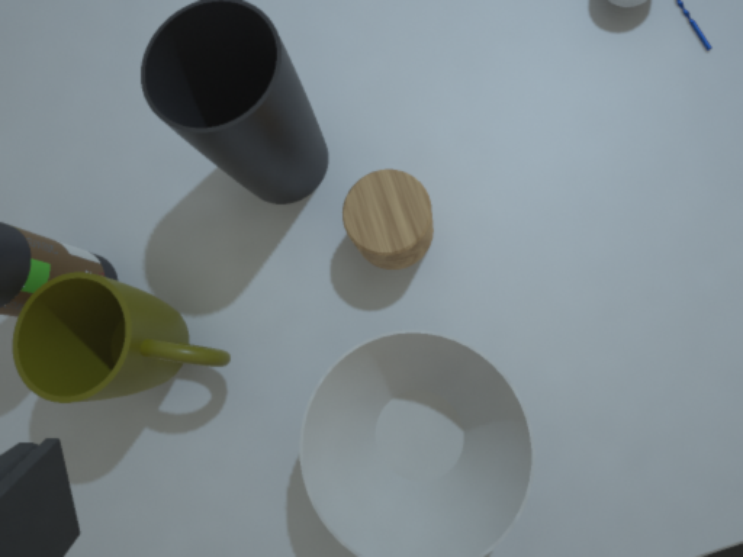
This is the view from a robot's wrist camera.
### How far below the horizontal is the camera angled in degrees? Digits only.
77

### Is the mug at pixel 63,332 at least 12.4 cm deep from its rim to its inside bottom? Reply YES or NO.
NO.

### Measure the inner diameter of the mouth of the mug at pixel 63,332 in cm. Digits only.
6.5

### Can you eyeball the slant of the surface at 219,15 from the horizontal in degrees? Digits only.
90

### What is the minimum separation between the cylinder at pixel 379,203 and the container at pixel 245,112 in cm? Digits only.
3.4

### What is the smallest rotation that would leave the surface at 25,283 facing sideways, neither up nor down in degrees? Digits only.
0

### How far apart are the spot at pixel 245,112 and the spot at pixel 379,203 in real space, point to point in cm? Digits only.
12.2

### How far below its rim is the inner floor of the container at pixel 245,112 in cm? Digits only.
11.5

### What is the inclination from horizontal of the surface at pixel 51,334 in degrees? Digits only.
88

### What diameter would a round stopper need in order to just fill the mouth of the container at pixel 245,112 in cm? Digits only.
6.9

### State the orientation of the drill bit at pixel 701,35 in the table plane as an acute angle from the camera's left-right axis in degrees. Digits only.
68

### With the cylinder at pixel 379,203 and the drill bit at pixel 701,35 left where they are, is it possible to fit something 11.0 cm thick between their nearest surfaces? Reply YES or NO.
YES.

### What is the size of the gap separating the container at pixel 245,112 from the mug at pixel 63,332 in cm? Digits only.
8.8

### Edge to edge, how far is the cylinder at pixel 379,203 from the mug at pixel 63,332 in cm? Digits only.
10.0

